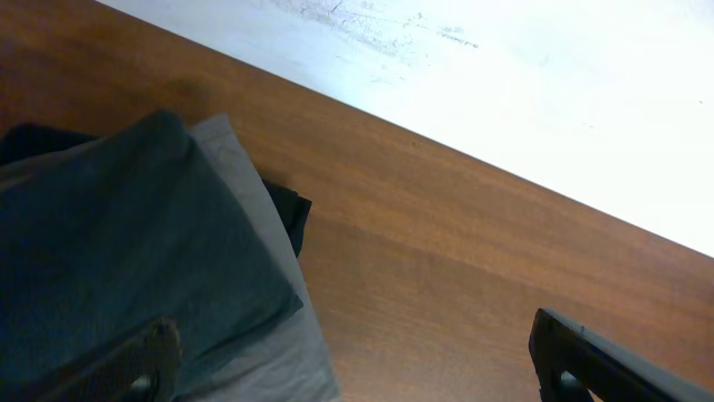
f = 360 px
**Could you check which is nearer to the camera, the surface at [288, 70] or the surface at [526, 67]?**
surface at [526, 67]

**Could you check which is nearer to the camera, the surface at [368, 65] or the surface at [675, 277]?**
surface at [368, 65]

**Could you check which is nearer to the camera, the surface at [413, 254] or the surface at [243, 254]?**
surface at [243, 254]

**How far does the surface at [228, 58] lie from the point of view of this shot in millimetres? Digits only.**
431

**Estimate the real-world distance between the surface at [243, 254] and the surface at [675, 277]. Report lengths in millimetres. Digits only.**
679

